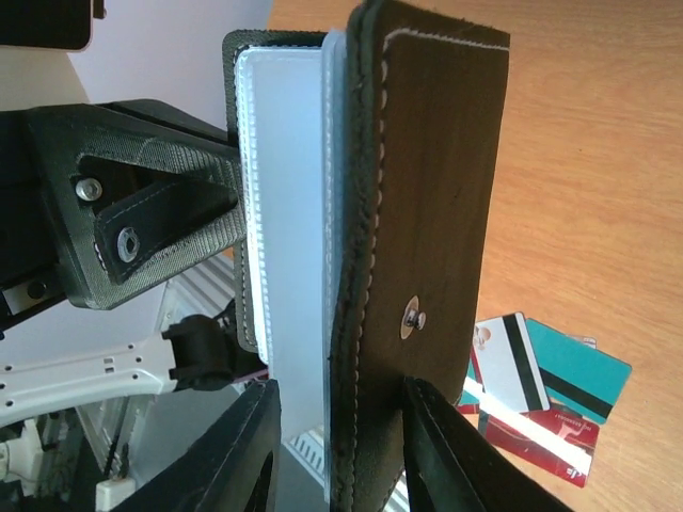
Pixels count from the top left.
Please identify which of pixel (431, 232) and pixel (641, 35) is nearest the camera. Looking at pixel (431, 232) and pixel (641, 35), what sits nearer the lens is pixel (431, 232).
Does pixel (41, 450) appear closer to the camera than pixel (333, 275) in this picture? No.
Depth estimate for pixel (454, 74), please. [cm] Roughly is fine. In this image, the depth of pixel (454, 74) is roughly 8 centimetres.
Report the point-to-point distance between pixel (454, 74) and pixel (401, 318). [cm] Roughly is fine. The distance from pixel (454, 74) to pixel (401, 318) is 5 centimetres.
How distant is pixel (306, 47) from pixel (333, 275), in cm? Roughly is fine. The straight-line distance between pixel (333, 275) and pixel (306, 47) is 6 centimetres.
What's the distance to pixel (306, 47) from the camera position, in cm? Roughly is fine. In this image, the depth of pixel (306, 47) is roughly 10 centimetres.
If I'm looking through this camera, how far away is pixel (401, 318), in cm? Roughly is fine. The range from the camera to pixel (401, 318) is 9 centimetres.
